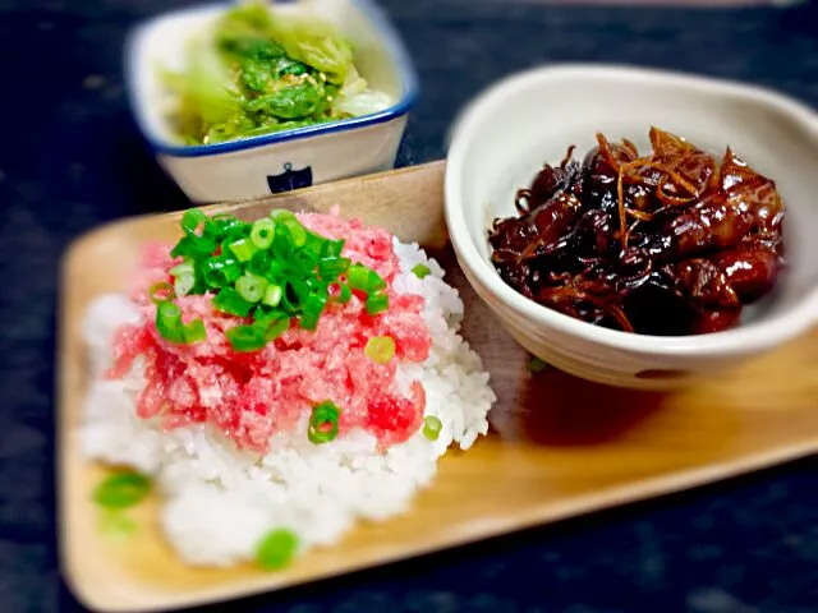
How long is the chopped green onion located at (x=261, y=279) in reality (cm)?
6.6 cm

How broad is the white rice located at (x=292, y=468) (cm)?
11.7 cm

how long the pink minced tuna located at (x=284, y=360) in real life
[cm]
9.0 cm

